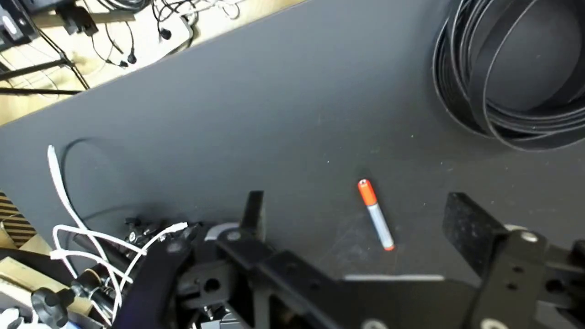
The distance between the camera and point x=402, y=193 comes out to 503 millimeters.
Straight-line distance, point x=34, y=183 to point x=404, y=31: 633 millimeters.
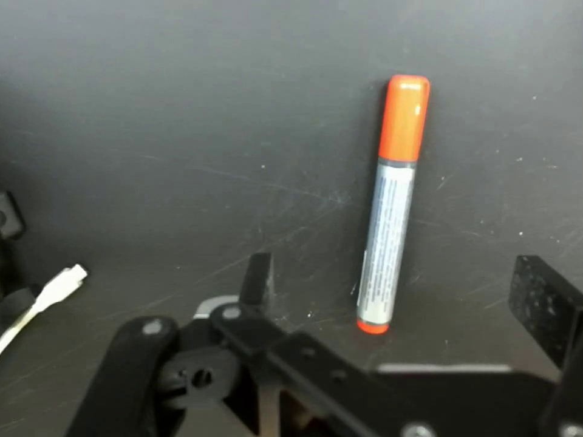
The distance between the camera and point x=522, y=356 comes out to 254 millimeters.
Straight-line distance, point x=463, y=320 to point x=552, y=238: 65 millimeters.
